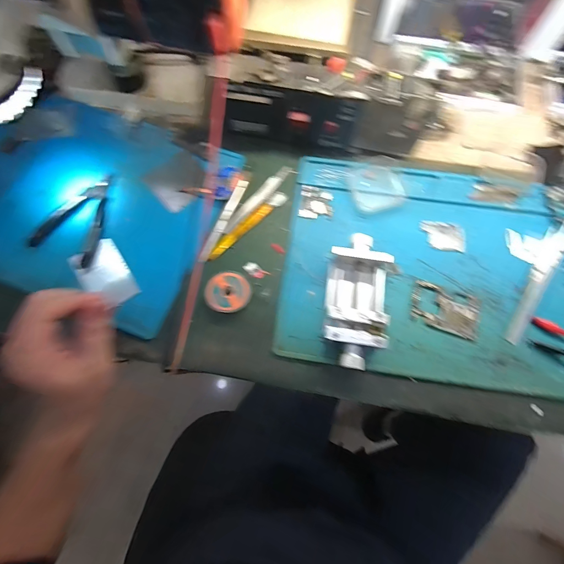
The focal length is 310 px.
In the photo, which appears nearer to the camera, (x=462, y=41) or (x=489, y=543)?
(x=462, y=41)

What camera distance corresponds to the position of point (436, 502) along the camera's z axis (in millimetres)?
640

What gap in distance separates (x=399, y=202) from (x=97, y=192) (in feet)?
1.186

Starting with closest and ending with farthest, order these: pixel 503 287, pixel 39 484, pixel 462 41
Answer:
1. pixel 39 484
2. pixel 503 287
3. pixel 462 41

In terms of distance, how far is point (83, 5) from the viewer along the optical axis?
0.277 m

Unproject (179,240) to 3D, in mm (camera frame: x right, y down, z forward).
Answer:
(-119, -48, 359)

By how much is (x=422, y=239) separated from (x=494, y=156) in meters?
0.158

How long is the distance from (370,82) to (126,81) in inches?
11.84

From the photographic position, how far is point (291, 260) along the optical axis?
349mm

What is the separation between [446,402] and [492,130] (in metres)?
0.351

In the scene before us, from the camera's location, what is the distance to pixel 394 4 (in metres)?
0.405

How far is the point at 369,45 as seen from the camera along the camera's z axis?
439 mm

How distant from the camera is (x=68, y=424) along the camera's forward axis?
27.9cm

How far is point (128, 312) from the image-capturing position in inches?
12.79

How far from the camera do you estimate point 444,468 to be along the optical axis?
2.160ft

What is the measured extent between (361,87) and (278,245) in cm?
18.3

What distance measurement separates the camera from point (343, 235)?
357mm

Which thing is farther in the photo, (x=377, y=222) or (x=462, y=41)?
(x=462, y=41)

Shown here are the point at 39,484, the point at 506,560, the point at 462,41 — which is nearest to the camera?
the point at 39,484

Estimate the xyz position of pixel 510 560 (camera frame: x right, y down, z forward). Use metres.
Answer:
(0.742, 0.905, 1.003)

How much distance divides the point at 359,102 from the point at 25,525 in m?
0.535

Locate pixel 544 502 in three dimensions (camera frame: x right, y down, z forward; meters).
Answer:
(0.826, 0.694, 0.972)
